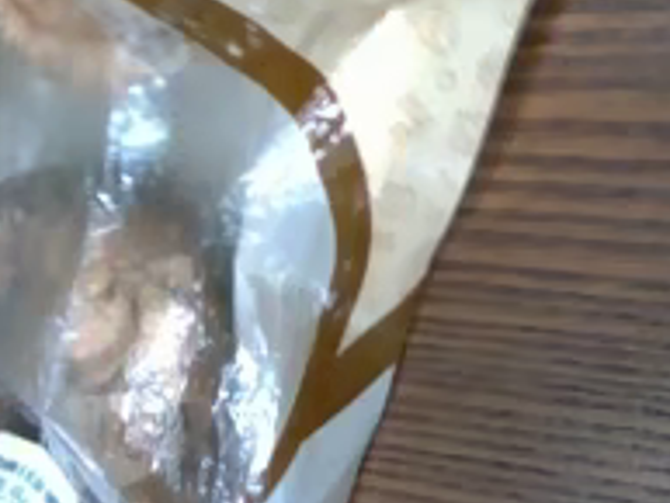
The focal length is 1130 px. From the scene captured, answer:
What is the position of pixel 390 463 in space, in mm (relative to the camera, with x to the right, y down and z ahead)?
(9, 32, 179)

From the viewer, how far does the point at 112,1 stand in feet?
0.478

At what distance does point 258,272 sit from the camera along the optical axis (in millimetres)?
157

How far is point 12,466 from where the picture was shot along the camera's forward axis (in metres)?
0.178

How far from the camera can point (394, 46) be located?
142 mm

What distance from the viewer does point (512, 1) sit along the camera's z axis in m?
0.141

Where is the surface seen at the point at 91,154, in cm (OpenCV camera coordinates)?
(-3.3, -1.4, 15.6)

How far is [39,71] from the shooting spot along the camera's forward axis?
154 mm

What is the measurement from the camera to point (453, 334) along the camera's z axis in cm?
16.7

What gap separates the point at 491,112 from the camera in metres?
0.152

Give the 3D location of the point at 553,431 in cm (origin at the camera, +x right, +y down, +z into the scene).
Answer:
(3.2, 2.5, 16.3)

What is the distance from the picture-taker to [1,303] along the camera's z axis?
0.561ft

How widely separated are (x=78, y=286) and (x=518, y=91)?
68mm

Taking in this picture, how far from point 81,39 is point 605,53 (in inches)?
2.73
